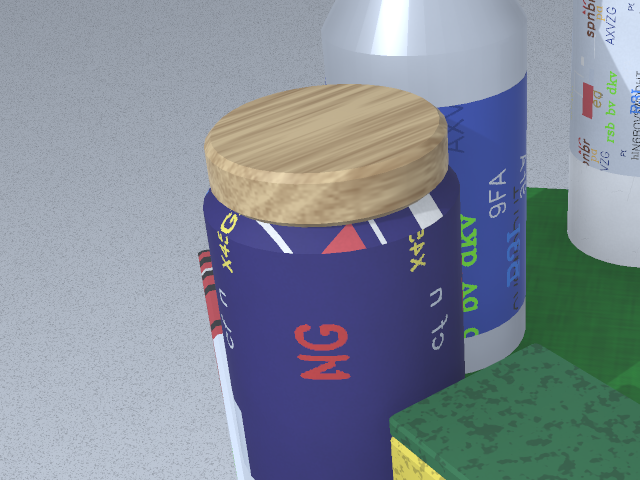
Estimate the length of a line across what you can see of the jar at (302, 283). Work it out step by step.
True size ~ 6.8 cm
Opposite edges: (215, 286), (461, 279)
Apparent size = sqrt((461 - 215)**2 + (286 - 279)**2) = 246 px
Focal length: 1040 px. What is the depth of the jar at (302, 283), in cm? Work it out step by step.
Distance = focal length * true size / apparent size = 1040 * 6.8 / 246 = 28.7 cm
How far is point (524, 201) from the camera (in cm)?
35.5
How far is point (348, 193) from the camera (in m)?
0.255
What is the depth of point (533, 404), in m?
0.281
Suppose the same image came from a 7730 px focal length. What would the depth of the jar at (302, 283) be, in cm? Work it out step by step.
Distance = focal length * true size / apparent size = 7730 * 6.8 / 246 = 213.7 cm
